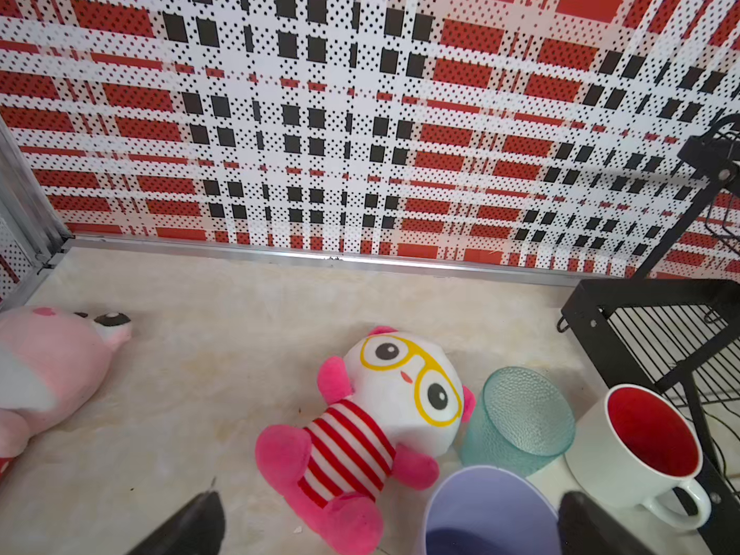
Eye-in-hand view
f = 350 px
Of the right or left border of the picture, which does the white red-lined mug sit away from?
Left.

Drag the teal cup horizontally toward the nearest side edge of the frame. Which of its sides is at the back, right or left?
Left.

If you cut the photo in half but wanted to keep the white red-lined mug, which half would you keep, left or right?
Right.

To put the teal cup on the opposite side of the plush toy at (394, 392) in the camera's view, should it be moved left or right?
Left.

